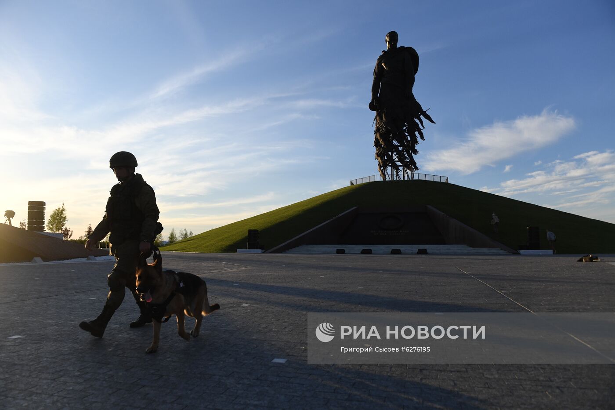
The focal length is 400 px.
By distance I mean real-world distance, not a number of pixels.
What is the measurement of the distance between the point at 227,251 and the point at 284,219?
1019 centimetres

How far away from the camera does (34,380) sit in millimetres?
3324

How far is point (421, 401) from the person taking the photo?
2863mm

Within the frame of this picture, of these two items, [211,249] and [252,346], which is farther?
[211,249]

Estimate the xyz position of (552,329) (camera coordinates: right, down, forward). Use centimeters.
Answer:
(302, 153, 495)

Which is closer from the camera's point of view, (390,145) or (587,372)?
(587,372)

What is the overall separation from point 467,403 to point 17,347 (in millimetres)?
4448

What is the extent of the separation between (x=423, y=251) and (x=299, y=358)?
25.9m

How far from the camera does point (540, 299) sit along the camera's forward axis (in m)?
7.29

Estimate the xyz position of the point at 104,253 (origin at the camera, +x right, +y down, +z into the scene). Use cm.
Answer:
(-1137, 271, 2250)

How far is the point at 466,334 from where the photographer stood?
4785mm

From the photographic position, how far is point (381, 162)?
2181 inches

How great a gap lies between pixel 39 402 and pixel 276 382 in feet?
5.62

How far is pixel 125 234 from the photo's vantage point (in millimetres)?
5012

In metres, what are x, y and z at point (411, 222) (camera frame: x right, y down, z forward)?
(10.16, 1.72, 39.25)

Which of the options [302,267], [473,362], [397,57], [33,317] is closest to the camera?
[473,362]

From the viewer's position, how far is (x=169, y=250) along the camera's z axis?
37.0 m

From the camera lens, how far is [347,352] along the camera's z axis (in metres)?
4.16

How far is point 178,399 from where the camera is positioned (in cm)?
293

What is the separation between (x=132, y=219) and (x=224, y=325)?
1.82 m

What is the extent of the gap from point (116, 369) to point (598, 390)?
3.95m

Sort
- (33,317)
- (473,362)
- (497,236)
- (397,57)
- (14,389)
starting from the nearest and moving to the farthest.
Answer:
1. (14,389)
2. (473,362)
3. (33,317)
4. (497,236)
5. (397,57)
